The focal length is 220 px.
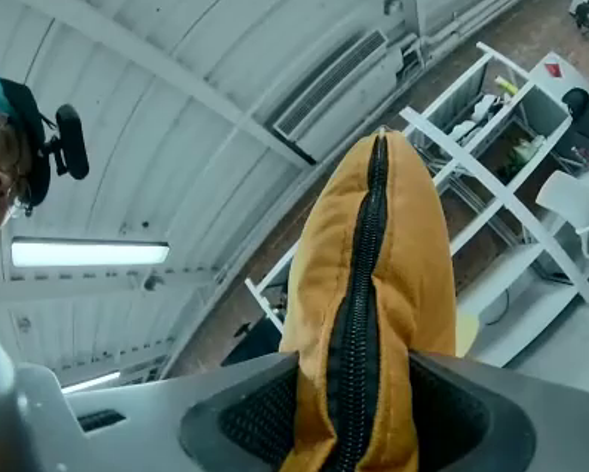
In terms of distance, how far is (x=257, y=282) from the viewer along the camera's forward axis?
2879 millimetres

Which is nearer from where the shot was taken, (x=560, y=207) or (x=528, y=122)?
(x=560, y=207)

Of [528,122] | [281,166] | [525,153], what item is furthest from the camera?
[281,166]

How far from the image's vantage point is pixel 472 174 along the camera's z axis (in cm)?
120.7

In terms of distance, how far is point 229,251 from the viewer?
3.19 meters

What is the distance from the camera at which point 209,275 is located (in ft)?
10.44

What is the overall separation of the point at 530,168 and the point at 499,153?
703 millimetres

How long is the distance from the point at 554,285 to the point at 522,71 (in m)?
1.77

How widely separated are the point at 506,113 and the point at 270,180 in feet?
7.89

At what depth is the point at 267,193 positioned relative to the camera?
2834 mm

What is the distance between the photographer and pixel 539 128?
1151 mm

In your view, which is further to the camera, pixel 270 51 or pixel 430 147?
pixel 430 147

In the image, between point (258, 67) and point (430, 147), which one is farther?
point (430, 147)

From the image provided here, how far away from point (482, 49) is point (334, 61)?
131.4 cm

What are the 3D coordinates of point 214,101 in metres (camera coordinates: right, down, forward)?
(-0.578, -0.895, 1.439)

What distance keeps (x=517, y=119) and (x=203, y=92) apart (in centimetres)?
271.9

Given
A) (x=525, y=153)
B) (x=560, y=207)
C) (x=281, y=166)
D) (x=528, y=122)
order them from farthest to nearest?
(x=281, y=166) > (x=528, y=122) > (x=525, y=153) > (x=560, y=207)

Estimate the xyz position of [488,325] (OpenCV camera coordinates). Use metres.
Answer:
(1.715, 0.835, 1.448)

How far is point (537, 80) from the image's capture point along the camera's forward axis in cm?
89.2

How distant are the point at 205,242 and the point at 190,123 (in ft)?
4.96

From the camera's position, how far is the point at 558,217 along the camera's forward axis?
0.86m

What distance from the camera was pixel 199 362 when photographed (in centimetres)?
344.9

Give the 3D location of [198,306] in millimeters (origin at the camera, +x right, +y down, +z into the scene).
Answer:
(-1490, 1036, 3365)
